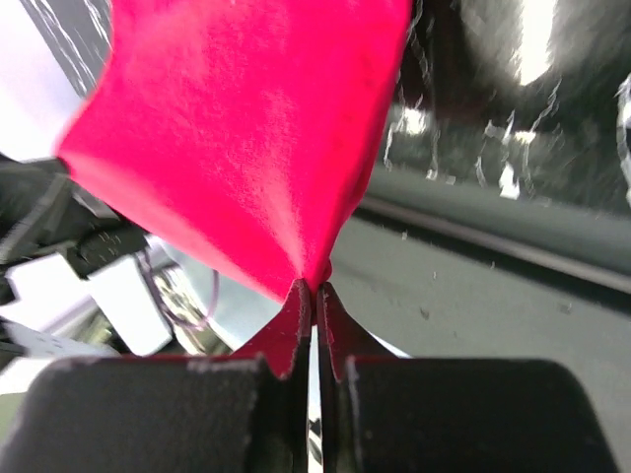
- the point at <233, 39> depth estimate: 7 inches
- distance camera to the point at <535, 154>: 6 inches
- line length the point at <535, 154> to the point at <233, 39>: 6 inches
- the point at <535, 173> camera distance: 6 inches
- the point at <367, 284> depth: 11 inches
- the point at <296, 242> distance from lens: 6 inches
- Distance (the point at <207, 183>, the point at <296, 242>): 3 inches
